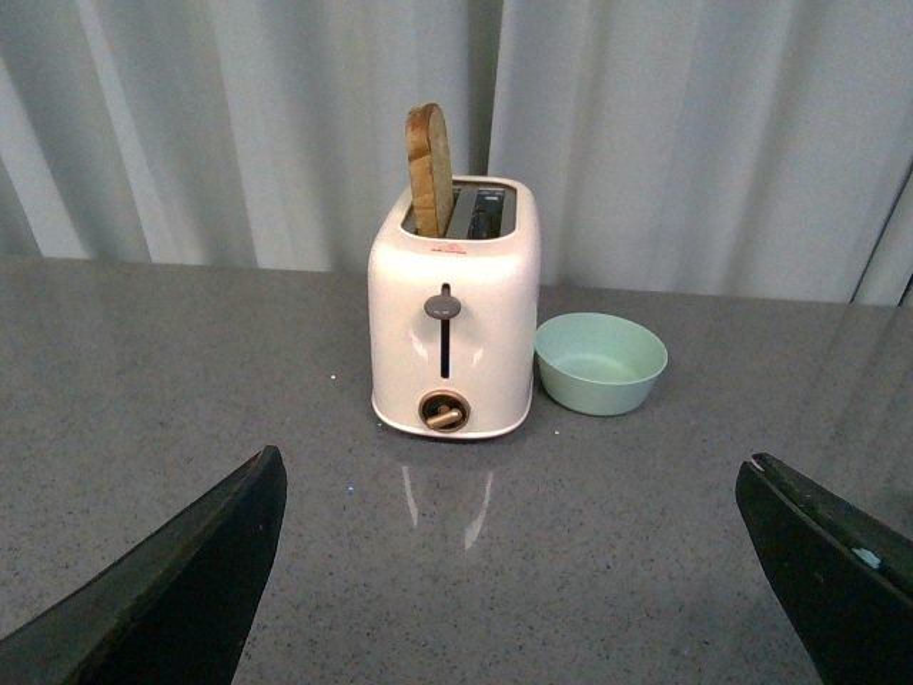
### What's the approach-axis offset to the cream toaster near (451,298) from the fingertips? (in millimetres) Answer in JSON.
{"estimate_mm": 262}

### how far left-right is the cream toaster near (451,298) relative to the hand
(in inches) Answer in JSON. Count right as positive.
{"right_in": -0.4}

